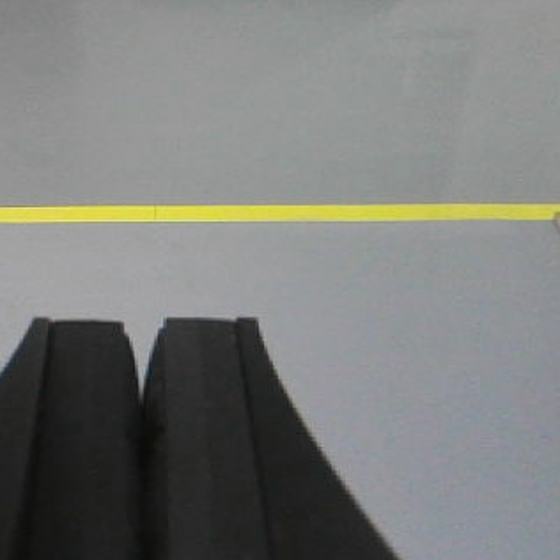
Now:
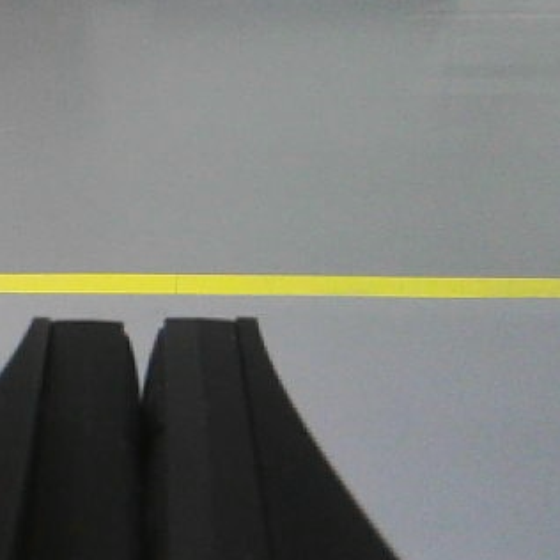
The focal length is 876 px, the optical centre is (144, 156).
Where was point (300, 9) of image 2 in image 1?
out of view
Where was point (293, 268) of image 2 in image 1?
[259, 199]
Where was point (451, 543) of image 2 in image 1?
[386, 405]
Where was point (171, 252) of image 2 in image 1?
[150, 188]
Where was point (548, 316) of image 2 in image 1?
[481, 233]
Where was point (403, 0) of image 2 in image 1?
out of view
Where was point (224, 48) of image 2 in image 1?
[200, 17]
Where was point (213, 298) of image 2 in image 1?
[187, 224]
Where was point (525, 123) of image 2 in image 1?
[472, 77]
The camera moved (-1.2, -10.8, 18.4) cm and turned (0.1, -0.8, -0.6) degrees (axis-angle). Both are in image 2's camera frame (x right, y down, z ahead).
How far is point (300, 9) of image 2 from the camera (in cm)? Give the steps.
Same point in image 1: out of view, so can't triangulate
Depth: about 259.4 cm
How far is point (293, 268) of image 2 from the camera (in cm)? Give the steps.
Same point in image 1: (259, 199)
Lens distortion: small
Without the rotation = (259, 199) rotated by (-0.1, 0.8, 0.6) degrees = (271, 202)
Disparity in y = 202 - 268 = -66 px
Pixels from centre = 202 - 156 = 46 px
Depth = (focal length * move down - pixels from centre * move ahead) / disparity = (876 * (-10.8) - 46 * 18.4) / (-66) = (-9460.8 - 846.4) / (-66) = -10307.2 / (-66) = 156.2 cm
